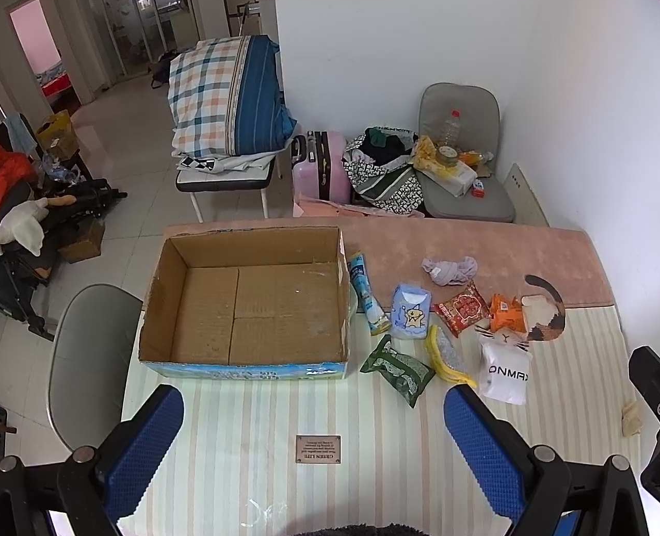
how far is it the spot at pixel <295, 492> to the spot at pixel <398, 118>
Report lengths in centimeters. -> about 137.8cm
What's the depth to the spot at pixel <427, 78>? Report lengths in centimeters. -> about 108.1cm
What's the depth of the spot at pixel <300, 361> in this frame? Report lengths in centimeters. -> about 53.0cm
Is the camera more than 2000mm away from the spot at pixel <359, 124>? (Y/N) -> N
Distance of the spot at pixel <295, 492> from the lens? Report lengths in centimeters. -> about 41.2cm
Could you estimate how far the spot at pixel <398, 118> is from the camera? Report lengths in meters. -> about 1.269m
